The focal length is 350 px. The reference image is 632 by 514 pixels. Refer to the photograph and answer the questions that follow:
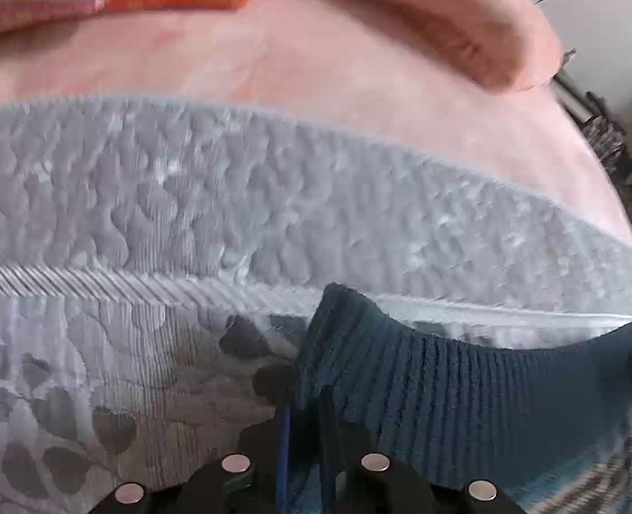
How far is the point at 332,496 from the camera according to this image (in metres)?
0.065

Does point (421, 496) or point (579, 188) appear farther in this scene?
point (579, 188)

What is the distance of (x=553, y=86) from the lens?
42.82 inches

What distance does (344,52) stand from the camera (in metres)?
0.355

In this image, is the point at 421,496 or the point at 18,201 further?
the point at 18,201

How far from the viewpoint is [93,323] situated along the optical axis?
0.140 metres

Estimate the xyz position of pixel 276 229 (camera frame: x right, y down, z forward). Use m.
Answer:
(-0.023, -0.016, 0.201)

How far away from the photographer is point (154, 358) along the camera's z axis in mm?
144

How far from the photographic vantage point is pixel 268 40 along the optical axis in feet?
1.039

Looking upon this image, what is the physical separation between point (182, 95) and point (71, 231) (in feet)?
0.448

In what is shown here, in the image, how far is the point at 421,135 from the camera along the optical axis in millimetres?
313

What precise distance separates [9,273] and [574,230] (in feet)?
1.797

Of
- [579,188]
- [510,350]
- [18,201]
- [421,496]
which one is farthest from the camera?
[579,188]

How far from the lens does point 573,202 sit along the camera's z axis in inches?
16.09

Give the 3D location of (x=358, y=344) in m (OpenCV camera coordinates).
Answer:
(0.021, 0.042, 0.163)

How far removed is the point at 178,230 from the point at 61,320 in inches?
3.13

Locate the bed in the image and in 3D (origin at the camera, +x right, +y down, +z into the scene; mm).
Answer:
(246, 73), at (-59, -164, 273)

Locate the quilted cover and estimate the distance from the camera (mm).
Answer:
(133,215), 173 mm

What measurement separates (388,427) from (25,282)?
201 mm
